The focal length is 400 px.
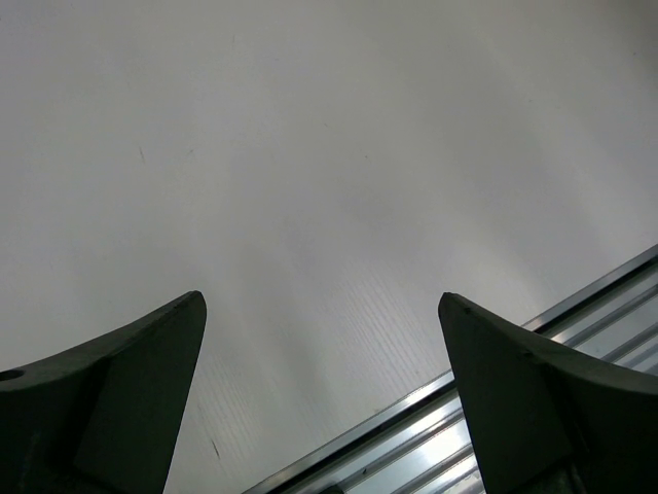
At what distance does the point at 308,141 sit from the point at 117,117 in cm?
18.7

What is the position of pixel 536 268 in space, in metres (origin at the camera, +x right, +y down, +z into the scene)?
(0.199, 0.017, 0.386)

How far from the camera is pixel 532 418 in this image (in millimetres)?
85

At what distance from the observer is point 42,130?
379mm

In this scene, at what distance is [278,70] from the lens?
0.408m

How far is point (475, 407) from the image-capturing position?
4.58 inches

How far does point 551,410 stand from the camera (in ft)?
0.253

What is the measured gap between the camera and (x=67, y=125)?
38.2 centimetres

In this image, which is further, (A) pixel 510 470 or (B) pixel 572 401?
(A) pixel 510 470

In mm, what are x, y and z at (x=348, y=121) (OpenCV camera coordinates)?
(18, -129, 402)

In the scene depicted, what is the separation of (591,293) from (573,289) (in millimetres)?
19

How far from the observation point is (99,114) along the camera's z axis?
0.386m

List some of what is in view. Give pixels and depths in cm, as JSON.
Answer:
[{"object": "white table", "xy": [308, 154], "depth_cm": 39.2}, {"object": "aluminium rail", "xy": [444, 445], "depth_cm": 34.9}]

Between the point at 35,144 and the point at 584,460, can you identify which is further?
the point at 35,144

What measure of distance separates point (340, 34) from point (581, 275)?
346 millimetres

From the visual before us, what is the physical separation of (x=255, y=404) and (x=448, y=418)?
0.561 feet

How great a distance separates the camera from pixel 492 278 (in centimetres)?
38.1

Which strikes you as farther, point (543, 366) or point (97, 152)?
point (97, 152)
